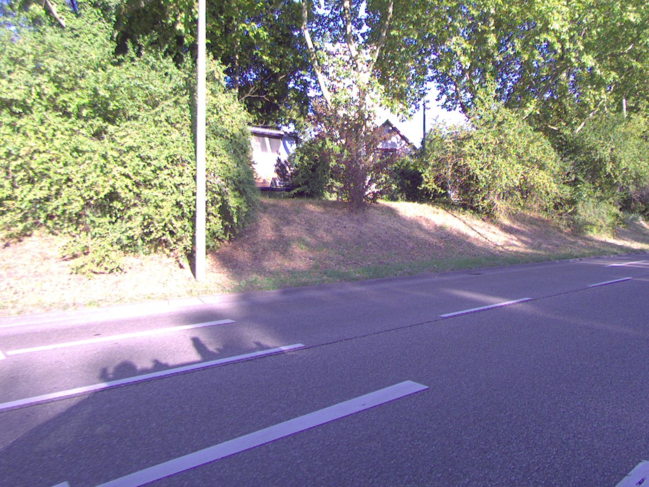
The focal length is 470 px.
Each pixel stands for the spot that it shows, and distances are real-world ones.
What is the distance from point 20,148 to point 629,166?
102 ft

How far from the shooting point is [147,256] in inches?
449

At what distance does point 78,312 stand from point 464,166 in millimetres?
19417

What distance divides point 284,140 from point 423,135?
25.8 feet

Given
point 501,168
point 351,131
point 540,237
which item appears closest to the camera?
point 351,131

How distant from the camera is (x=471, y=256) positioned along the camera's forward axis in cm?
1674

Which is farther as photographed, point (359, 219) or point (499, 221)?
point (499, 221)

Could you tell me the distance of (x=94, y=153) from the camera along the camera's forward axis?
365 inches

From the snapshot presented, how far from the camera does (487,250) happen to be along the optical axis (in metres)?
19.2

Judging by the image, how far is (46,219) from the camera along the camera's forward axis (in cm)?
1165

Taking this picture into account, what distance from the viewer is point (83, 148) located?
9884 mm

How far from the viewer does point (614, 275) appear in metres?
13.4

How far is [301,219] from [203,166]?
705 cm

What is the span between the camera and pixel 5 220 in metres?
9.53

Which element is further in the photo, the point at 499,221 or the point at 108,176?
the point at 499,221

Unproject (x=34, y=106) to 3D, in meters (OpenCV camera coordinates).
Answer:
(-6.18, -2.80, 10.01)

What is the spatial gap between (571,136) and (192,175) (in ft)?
95.4

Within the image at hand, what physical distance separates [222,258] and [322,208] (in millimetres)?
6840

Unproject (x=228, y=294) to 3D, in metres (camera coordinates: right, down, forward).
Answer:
(-1.92, 0.98, 9.52)

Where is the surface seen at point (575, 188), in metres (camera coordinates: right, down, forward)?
(15.18, -3.22, 28.50)

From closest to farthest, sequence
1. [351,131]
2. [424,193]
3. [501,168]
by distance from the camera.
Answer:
1. [351,131]
2. [501,168]
3. [424,193]

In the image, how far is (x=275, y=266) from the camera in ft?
41.9

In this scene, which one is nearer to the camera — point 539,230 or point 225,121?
point 225,121
